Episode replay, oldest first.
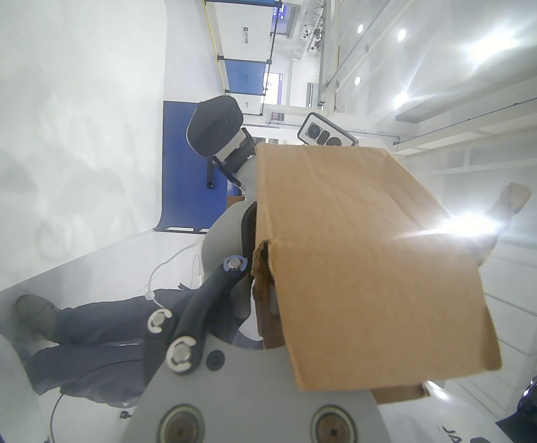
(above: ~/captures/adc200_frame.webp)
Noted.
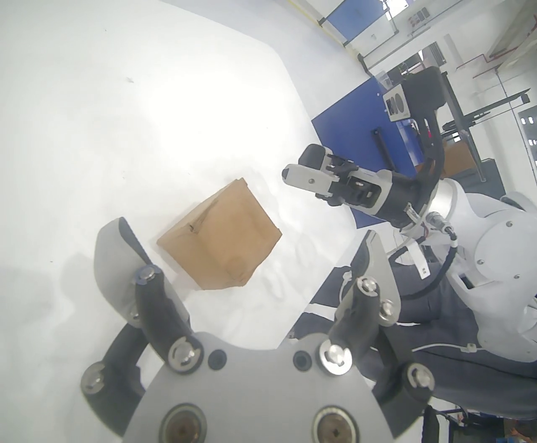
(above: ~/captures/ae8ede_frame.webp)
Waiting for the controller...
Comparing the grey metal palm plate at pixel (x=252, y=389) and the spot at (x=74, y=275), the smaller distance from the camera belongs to the grey metal palm plate at pixel (x=252, y=389).
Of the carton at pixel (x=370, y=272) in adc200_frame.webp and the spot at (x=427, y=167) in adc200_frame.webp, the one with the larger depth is the spot at (x=427, y=167) in adc200_frame.webp.
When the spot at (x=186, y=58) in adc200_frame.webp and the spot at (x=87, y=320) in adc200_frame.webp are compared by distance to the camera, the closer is the spot at (x=87, y=320) in adc200_frame.webp.
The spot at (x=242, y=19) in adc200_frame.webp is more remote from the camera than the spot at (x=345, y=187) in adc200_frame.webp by ten feet.
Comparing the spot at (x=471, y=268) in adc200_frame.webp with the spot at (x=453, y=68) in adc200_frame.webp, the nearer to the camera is the spot at (x=471, y=268) in adc200_frame.webp.
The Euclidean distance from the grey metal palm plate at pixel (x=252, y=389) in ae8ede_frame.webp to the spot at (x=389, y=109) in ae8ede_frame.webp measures one foot.
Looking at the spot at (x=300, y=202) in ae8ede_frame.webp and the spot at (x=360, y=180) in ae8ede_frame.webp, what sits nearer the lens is the spot at (x=360, y=180) in ae8ede_frame.webp.
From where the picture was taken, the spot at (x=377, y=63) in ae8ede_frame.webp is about sixteen feet away.
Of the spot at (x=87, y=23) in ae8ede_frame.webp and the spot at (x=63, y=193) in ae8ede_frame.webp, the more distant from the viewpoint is the spot at (x=87, y=23) in ae8ede_frame.webp.
